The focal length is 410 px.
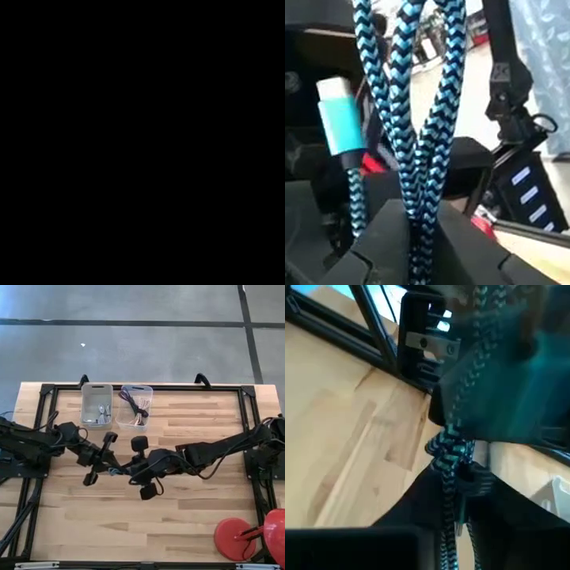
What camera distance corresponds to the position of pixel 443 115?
93 millimetres

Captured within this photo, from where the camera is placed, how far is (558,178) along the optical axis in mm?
2668

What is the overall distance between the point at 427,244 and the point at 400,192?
56mm

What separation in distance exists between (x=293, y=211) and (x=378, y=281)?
64 mm

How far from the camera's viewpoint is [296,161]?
0.143 metres

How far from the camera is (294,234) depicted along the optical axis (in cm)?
11.6

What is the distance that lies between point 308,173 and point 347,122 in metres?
0.038

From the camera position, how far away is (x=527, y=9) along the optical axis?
247.2 centimetres

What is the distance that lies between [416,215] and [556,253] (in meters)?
0.465

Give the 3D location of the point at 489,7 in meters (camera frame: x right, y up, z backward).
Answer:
(0.112, 0.255, -0.789)

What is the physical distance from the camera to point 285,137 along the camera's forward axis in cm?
14.9

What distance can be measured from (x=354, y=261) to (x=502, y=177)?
2.421 feet

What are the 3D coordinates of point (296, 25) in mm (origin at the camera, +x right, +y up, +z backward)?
(-42, 37, -127)

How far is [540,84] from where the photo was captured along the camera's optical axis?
2.719 metres

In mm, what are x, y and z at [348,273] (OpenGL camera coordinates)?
(-13, -22, -66)

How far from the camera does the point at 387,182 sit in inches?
5.72

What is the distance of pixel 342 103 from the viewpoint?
0.122 m
